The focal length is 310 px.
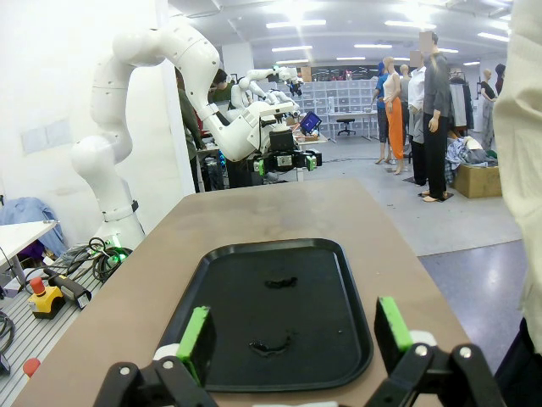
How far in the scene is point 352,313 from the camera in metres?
0.392

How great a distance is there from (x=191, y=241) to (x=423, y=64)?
3.623 m

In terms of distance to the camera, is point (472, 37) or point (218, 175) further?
point (472, 37)

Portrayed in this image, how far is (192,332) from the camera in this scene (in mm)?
115

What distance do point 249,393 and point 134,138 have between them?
1811 millimetres

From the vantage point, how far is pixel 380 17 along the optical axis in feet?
13.978

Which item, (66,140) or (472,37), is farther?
(472,37)

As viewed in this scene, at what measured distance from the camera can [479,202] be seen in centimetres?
280.6

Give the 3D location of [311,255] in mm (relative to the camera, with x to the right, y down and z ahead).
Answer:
(74, 80, 555)

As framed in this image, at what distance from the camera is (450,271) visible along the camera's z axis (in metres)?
1.801

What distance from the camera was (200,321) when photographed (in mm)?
122

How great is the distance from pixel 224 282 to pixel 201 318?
38.9 cm

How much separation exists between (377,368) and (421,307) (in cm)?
12.9

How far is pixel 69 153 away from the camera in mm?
1894

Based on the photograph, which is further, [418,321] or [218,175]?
[218,175]

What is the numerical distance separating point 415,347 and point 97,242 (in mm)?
905

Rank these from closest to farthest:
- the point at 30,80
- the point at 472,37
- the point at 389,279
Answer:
the point at 389,279 → the point at 30,80 → the point at 472,37

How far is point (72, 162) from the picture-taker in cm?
70.7

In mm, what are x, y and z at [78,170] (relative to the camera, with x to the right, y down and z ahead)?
(-533, -118, 717)

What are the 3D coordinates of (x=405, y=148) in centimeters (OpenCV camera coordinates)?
(212.4, -101.2, 443.4)

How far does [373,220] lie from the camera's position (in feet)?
2.173

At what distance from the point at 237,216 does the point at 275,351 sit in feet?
1.555

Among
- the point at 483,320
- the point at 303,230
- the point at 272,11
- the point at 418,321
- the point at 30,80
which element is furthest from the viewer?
the point at 272,11
